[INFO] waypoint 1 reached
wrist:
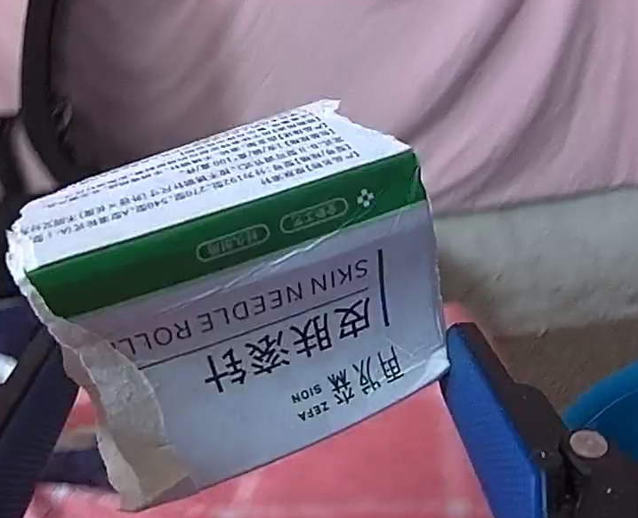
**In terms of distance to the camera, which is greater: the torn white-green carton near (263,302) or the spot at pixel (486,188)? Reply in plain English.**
Looks like the spot at pixel (486,188).

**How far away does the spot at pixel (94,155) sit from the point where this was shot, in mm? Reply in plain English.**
That's 1132 mm.

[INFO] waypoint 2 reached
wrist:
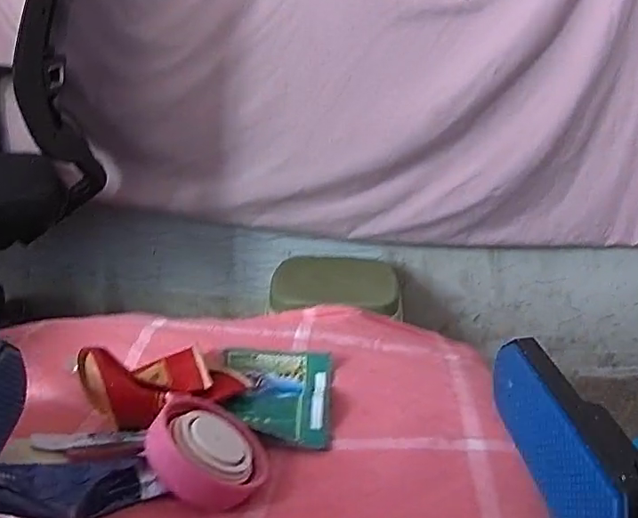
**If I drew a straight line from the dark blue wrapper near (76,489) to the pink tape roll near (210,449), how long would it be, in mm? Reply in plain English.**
Looks like 60 mm.

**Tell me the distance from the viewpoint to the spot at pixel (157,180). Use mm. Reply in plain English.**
Maybe 1080 mm.

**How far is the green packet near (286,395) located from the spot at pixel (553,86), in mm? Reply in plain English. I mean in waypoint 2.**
It comes to 854 mm.

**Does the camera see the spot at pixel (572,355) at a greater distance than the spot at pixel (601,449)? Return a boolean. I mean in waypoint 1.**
True

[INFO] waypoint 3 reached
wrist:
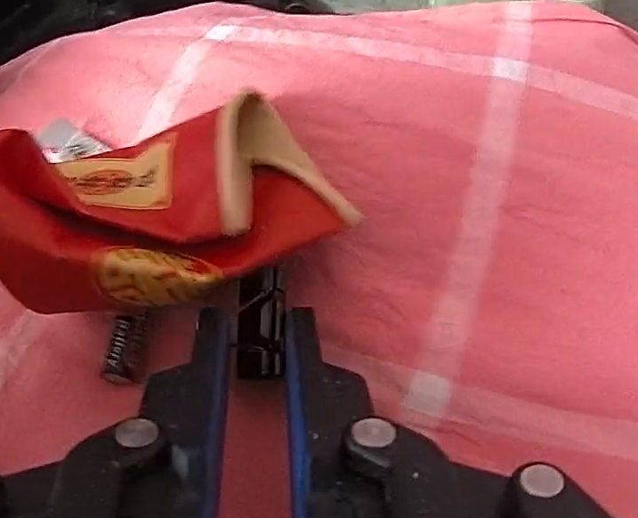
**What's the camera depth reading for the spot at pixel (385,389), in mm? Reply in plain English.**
It's 116 mm away.

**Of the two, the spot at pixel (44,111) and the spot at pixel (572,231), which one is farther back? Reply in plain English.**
The spot at pixel (44,111) is the farther one.

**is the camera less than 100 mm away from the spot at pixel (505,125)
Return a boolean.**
False

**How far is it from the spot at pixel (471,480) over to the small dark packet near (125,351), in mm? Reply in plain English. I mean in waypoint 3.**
roughly 85 mm

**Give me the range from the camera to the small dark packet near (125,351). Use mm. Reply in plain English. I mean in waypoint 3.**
124 mm or so.

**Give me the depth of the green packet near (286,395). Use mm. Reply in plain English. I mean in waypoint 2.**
Approximately 302 mm.

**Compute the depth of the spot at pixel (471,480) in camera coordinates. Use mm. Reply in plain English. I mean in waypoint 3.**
76 mm, roughly.

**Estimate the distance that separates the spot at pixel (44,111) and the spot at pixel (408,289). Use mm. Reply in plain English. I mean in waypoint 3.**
Best guess: 150 mm.

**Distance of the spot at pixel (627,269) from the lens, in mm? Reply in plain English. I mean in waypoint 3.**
I'd say 120 mm.

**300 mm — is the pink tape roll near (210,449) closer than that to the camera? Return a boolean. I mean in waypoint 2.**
True

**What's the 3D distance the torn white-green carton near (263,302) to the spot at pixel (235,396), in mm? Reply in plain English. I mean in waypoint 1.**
I get 19 mm.

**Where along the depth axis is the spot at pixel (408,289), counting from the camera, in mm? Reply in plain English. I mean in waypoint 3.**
The depth is 128 mm.

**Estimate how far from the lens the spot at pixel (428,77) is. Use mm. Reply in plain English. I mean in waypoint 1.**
That's 974 mm.

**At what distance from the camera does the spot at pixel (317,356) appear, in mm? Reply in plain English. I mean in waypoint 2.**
The camera is 333 mm from the spot at pixel (317,356).

